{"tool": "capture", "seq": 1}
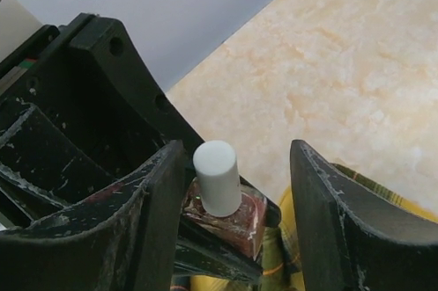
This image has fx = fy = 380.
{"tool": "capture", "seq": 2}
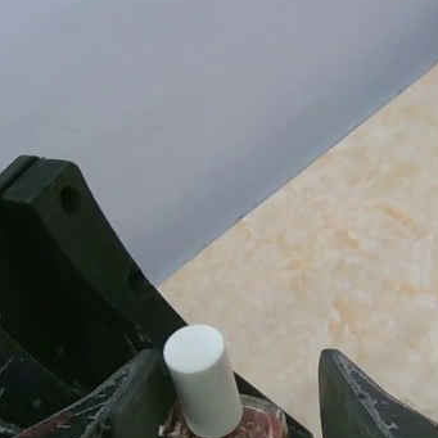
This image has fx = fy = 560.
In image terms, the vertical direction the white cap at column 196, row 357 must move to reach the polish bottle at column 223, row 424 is down.
